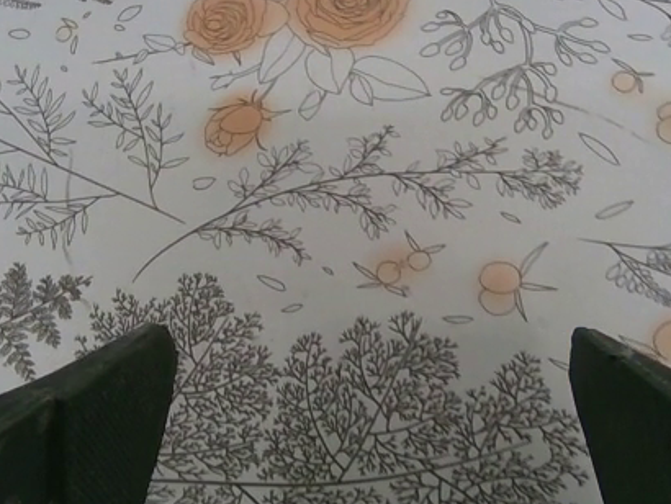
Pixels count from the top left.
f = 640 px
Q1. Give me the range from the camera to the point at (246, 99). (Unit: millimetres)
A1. I'd say 203 millimetres.

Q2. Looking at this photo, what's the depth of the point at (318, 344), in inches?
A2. Depth: 7.0 inches.

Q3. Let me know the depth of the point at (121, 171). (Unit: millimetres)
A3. Looks like 203 millimetres.

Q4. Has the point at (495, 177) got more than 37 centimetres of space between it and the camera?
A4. No.

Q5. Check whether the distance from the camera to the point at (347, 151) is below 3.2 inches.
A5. No.

